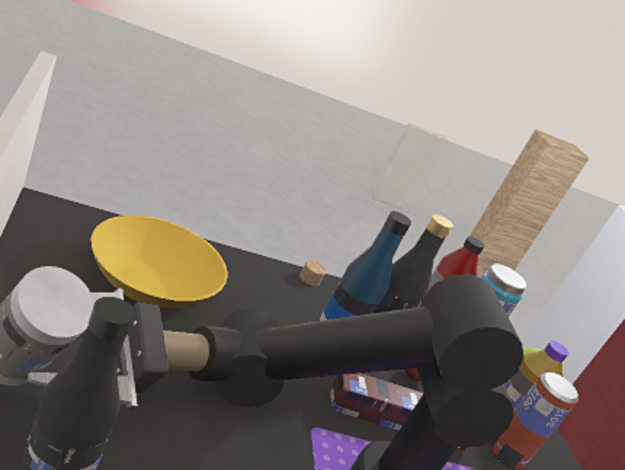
The 3D distance between the spot at (531, 202) and the bowl at pixel (157, 261) comes to 1.681 meters.
The distance from the camera to the bottle at pixel (368, 272) is 0.890 meters.
The bottle at pixel (368, 272) and the spot at (58, 325) are 0.416 meters apart.
The z-distance from the camera to the bowl at pixel (157, 261) is 0.985 meters.
In terms of distance to the camera, between the spot at (355, 331) and the spot at (531, 202) the larger belongs to the spot at (531, 202).
The estimated depth of the spot at (31, 371) from the camera is 0.629 meters.
